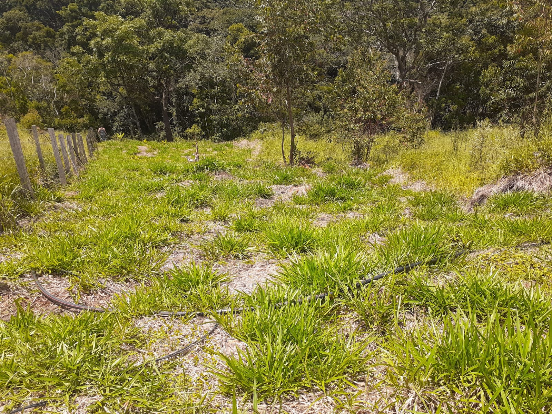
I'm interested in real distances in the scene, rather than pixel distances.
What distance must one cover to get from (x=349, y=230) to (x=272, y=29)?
322 inches

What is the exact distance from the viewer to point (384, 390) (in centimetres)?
162

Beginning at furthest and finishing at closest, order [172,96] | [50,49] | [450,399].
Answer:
[50,49]
[172,96]
[450,399]

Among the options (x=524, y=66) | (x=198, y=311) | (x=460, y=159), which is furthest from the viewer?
(x=524, y=66)

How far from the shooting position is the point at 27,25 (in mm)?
43531

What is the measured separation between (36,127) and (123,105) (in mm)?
31326

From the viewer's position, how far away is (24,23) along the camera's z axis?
44.6 m

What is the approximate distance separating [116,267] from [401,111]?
36.1 ft

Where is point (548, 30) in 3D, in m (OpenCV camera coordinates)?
(6.22, -4.02, 5.98)

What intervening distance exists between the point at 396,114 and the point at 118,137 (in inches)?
717

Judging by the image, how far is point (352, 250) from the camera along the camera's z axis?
9.21 ft

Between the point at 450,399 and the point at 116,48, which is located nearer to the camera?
the point at 450,399

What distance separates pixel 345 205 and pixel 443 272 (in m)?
2.64

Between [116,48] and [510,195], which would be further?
[116,48]

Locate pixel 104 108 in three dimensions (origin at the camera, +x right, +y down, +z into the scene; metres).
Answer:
(-20.98, -11.97, 31.98)

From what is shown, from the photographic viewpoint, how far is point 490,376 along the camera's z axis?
1.43m

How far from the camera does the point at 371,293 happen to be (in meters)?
2.39

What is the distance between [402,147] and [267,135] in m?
10.7

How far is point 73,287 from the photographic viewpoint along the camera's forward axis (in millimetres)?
2721

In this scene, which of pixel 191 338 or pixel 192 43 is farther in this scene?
pixel 192 43

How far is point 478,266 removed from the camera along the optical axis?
2281mm

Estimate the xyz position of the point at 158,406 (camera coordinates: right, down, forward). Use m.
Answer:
(-0.70, 1.19, 1.57)

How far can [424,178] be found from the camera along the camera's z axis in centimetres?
727
